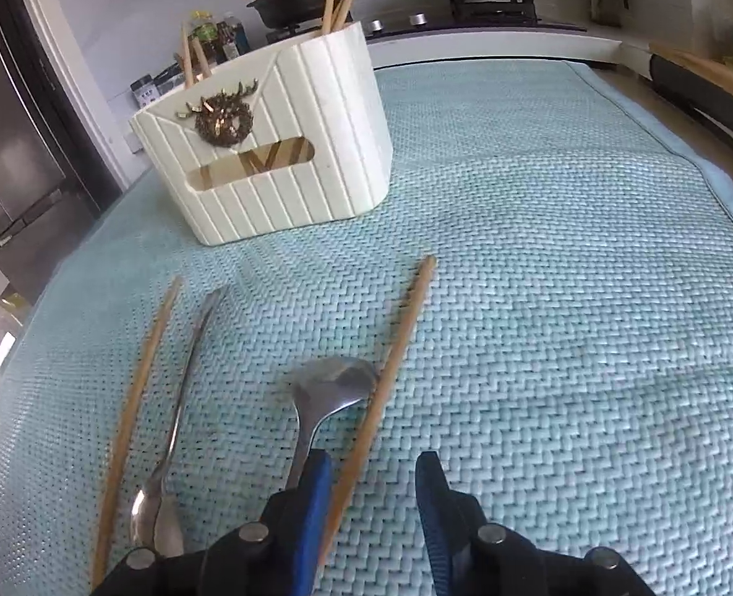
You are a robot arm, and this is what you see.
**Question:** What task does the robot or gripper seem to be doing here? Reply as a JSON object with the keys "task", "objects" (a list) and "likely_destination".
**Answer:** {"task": "picking up utensils and putting them away", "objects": ["chopsticks", "spoons"], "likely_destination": "white holder"}

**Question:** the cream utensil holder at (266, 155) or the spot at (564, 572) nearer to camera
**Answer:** Going with the spot at (564, 572).

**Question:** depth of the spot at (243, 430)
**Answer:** Roughly 157 mm.

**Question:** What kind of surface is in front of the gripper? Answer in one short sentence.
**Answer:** It is a light blue-green woven-textured cloth or mat.

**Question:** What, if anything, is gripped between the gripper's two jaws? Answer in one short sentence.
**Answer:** Nothing is gripped between the jaws.

